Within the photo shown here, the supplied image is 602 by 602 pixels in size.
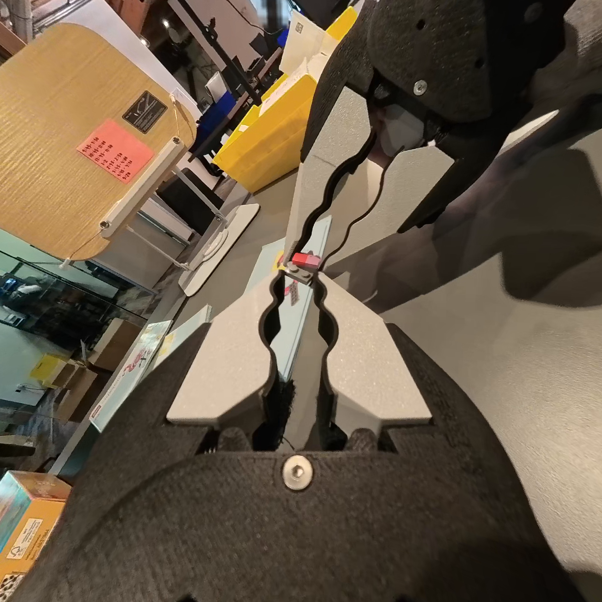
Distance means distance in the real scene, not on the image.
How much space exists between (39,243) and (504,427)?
55.5 cm

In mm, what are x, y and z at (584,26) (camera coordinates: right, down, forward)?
(144, -140, 128)

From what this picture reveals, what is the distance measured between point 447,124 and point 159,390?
0.542 ft

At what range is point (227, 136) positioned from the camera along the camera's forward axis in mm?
2872

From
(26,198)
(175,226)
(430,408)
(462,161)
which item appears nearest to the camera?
(430,408)

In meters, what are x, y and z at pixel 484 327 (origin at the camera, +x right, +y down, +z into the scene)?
(0.100, 0.014, 0.137)

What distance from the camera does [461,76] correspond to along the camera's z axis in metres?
0.110

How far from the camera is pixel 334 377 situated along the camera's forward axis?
75mm

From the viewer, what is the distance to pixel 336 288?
117 mm

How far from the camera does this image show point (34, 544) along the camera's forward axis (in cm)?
24.1

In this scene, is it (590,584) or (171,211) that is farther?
(171,211)

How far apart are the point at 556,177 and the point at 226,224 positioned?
531 millimetres

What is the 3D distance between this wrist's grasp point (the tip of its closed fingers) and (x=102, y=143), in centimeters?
47.5

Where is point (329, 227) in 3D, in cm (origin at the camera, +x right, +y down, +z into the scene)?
(3.3, -8.4, 28.9)

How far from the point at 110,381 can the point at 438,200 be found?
0.628 metres

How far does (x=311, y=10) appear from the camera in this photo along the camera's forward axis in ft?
5.580

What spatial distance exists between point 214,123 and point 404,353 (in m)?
2.600

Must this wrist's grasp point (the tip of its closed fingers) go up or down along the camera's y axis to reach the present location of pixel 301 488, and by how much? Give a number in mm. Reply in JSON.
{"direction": "down", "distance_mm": 54}

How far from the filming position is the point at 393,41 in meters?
0.113

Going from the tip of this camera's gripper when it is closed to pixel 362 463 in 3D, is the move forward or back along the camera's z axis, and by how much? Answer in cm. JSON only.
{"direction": "back", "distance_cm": 10.1}

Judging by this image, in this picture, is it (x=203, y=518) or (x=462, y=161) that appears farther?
(x=462, y=161)

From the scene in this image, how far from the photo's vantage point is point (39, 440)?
132.42 inches

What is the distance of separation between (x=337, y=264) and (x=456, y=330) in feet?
0.257

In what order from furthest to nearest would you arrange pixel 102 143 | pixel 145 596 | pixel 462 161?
1. pixel 102 143
2. pixel 462 161
3. pixel 145 596

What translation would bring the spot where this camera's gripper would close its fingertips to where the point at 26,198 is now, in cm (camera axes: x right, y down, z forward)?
(-39.7, -13.4, 21.3)

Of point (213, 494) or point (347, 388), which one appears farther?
point (347, 388)

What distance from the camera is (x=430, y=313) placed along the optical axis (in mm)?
160
